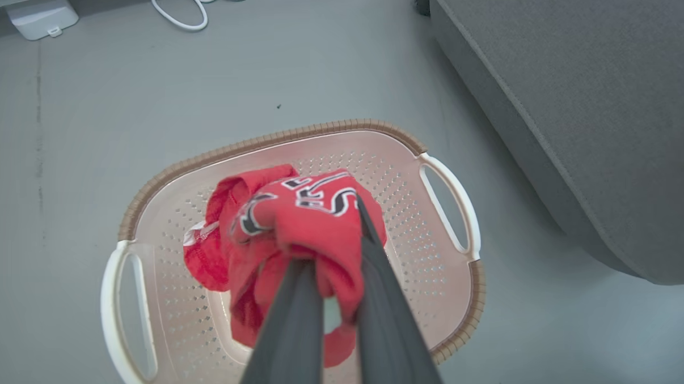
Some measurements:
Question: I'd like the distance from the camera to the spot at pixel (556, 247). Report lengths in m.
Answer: 0.434 m.

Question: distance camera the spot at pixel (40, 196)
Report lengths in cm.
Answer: 36.6 cm.

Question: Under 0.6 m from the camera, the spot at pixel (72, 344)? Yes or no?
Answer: Yes.

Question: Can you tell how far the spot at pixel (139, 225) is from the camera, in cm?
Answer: 23.5 cm.

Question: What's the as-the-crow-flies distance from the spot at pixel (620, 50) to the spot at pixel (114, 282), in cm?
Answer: 47.8 cm.

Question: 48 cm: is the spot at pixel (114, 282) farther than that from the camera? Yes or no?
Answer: No.

